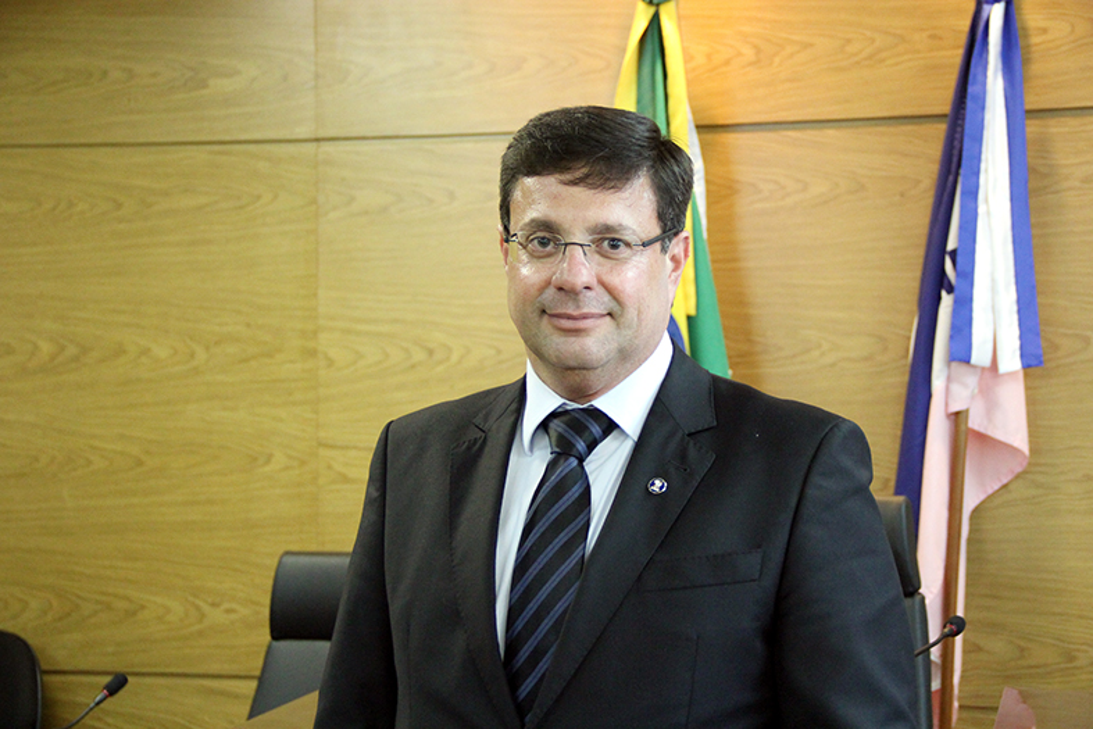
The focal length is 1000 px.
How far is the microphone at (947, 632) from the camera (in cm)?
202.3
